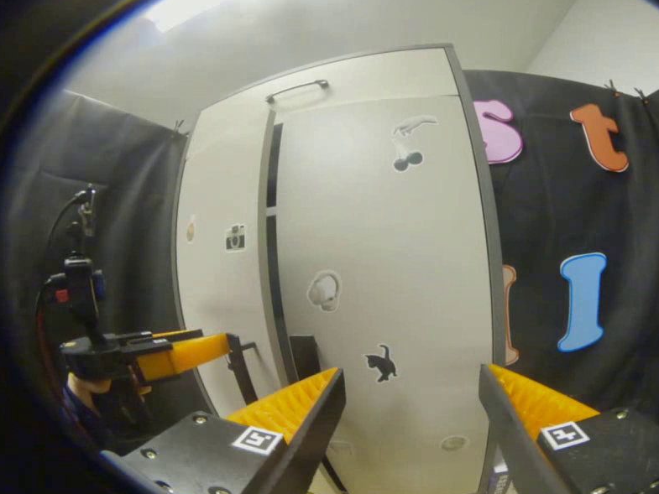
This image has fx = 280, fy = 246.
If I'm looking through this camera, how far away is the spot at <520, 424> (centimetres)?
6.2 cm

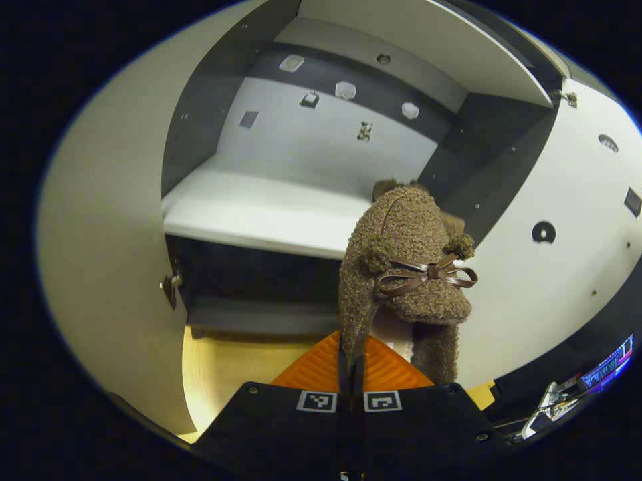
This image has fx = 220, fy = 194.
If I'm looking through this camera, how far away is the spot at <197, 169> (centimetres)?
31.5 cm

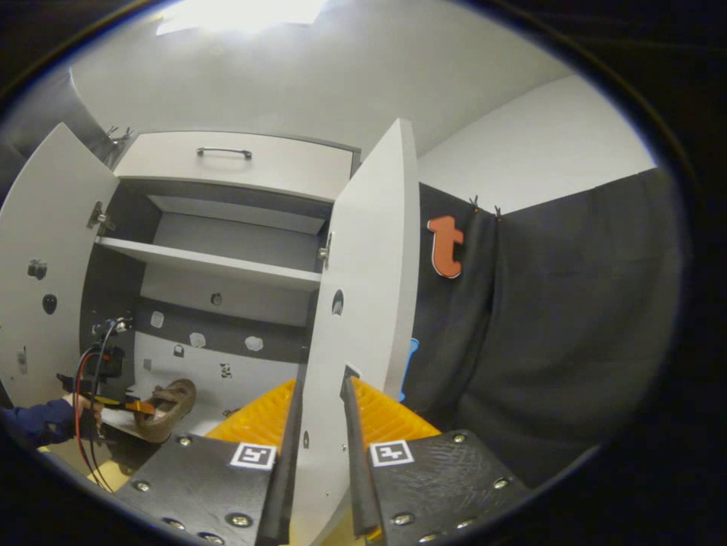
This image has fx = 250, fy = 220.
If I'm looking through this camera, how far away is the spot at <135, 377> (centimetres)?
41.8 cm

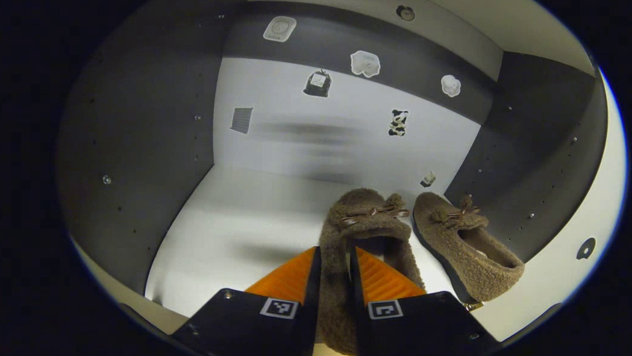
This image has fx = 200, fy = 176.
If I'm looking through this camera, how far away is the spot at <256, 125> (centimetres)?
27.9 cm

